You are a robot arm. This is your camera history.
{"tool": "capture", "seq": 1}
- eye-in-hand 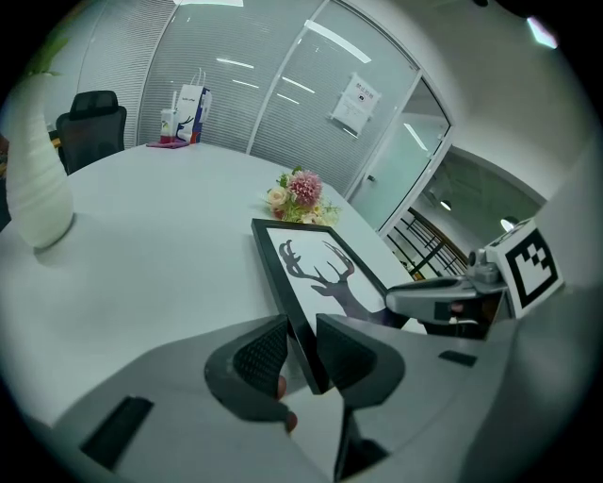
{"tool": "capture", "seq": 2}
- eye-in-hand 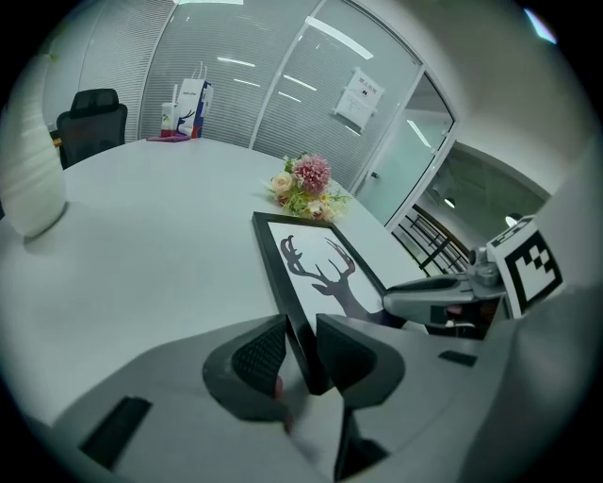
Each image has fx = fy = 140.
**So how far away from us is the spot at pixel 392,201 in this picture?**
182.9 centimetres

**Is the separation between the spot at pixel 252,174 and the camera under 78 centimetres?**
Yes

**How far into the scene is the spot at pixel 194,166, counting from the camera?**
26.3 centimetres

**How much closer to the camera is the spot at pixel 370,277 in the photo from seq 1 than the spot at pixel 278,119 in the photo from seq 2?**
74.2 centimetres

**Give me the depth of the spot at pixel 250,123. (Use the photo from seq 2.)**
89.4 centimetres

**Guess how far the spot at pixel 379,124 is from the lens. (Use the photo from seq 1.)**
103.0 centimetres

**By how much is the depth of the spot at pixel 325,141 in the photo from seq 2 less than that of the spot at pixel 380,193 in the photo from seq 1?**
95.1 centimetres

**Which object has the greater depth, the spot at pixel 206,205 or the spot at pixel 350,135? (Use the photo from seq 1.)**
The spot at pixel 350,135

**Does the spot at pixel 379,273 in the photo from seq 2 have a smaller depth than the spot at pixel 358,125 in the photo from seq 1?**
Yes

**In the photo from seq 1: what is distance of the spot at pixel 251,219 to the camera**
24.9 centimetres

